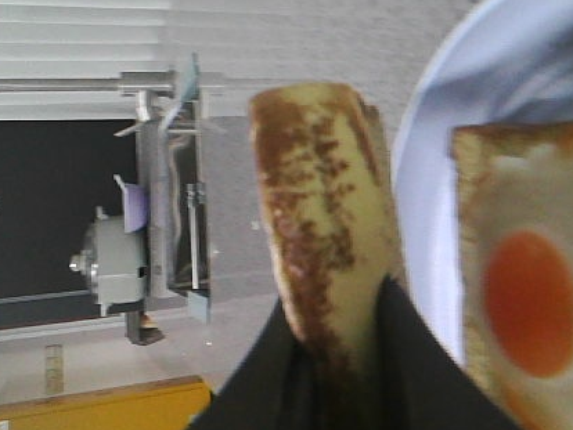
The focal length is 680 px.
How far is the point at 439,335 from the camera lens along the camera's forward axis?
0.906 feet

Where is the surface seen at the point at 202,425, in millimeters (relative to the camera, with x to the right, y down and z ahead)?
(-9, 23, 78)

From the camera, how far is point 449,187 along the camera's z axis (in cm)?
25.7

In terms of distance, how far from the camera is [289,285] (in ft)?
0.33

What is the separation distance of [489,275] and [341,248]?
0.11m

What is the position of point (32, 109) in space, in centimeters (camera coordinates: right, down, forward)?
(-58.8, -24.6, 161.7)

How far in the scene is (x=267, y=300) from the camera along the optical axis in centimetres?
60.5

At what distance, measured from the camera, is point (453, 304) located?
26.9cm

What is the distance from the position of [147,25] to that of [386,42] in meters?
0.91

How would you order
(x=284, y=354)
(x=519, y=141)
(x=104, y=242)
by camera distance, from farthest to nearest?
1. (x=104, y=242)
2. (x=519, y=141)
3. (x=284, y=354)

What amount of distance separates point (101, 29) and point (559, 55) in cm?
108.1

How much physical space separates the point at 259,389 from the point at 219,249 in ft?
2.42

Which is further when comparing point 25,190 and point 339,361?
point 25,190

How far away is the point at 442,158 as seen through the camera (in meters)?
0.25

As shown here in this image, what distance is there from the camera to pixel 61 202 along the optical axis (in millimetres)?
1701

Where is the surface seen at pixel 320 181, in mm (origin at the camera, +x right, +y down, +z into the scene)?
(5, -5, 102)

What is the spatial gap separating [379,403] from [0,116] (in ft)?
5.58

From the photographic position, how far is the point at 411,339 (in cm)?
9.4

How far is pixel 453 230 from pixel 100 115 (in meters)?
1.54

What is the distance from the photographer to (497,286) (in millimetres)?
194

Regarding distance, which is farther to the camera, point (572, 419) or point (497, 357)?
point (497, 357)

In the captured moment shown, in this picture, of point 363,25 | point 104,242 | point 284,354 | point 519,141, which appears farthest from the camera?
point 104,242

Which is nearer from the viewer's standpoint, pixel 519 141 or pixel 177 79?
pixel 519 141
